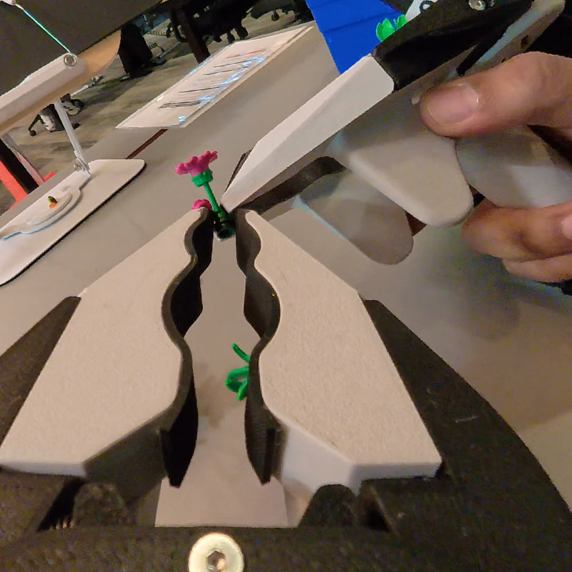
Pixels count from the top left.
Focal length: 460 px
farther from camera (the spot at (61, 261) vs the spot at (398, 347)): The spot at (61, 261).
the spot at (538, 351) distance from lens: 196 mm.
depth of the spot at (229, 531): 55 mm.
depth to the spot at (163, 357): 80 mm.
